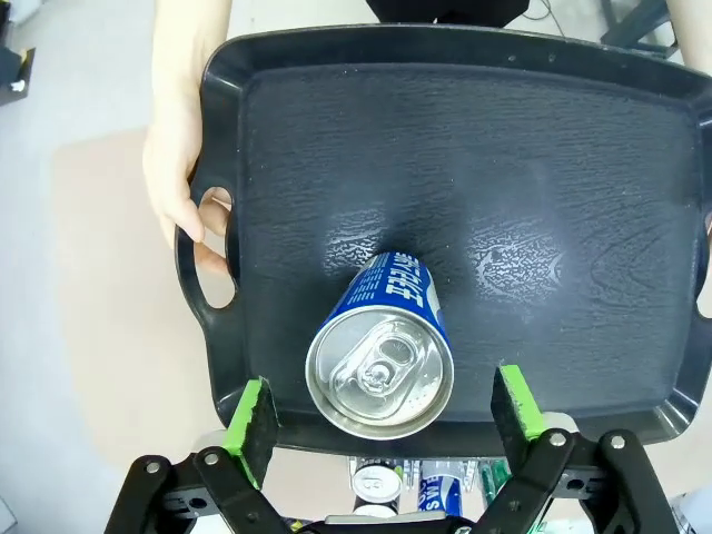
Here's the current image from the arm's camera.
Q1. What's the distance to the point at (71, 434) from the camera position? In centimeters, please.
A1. 174

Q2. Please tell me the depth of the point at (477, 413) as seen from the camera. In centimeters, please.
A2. 30

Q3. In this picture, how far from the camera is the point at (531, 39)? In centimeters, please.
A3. 20

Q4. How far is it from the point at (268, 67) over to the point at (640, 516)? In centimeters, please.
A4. 32

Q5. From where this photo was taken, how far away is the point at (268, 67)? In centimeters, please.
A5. 27

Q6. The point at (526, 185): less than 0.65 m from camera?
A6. yep

